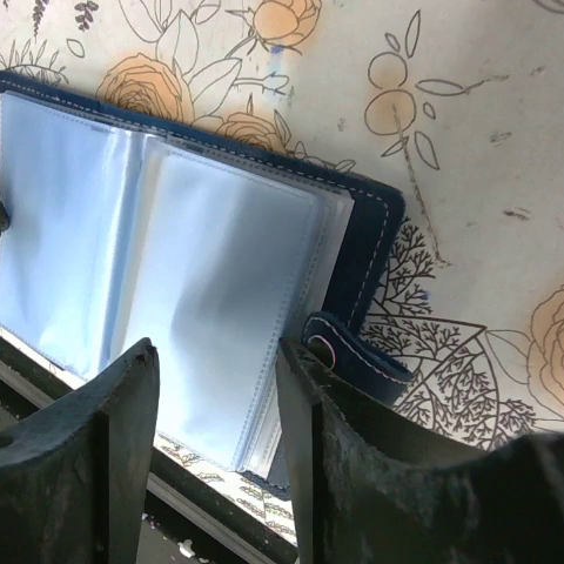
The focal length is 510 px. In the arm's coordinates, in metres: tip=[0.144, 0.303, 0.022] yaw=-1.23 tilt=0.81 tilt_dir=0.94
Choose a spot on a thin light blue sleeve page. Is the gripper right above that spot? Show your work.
Thin light blue sleeve page: pixel (71, 159)
Spot straight below the gripper: (227, 344)
Gap right in the image ≈ -0.060 m
Gap up in the image ≈ 0.056 m
Image right, in the arm's axes = (cos(yaw), sin(yaw)) = (cos(-1.23), sin(-1.23)) = (0.334, -0.942)
Image up, in the arm's axes = (-sin(yaw), cos(yaw)) = (0.942, 0.334)
Move = gap right * image right + gap up * image up = -0.060 * (0.334, -0.942) + 0.056 * (0.942, 0.334) = (0.033, 0.075) m
New position = tip + move = (0.144, 0.303) + (0.033, 0.075) = (0.177, 0.378) m
Length of the move = sqrt(0.033^2 + 0.075^2) = 0.082 m
Lined up (within 0.02 m)? 0.082 >= 0.02, so no
